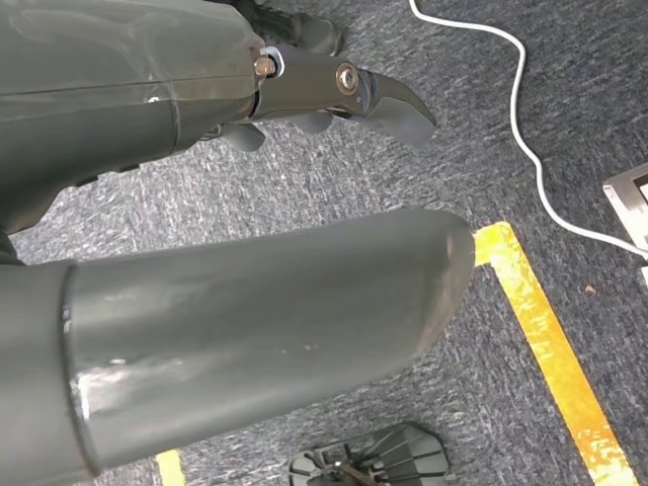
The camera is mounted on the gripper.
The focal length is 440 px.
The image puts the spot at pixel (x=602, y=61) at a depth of 64.6 cm.
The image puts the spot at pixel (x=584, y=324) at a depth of 59.5 cm.
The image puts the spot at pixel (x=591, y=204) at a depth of 61.6 cm.
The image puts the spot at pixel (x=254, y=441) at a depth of 72.7 cm.
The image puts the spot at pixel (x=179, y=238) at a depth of 86.2 cm.
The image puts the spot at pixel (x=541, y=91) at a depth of 66.8 cm.
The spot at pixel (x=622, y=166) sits 61.1 cm from the camera.
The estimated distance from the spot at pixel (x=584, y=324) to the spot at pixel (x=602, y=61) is 38.3 cm.
